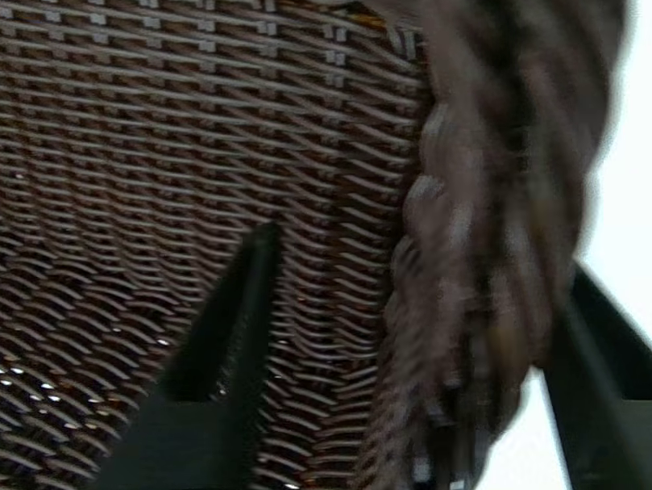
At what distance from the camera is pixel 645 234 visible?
223 millimetres

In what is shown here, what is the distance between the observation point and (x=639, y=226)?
223mm

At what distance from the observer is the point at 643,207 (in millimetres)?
220

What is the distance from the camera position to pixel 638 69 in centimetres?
20.1
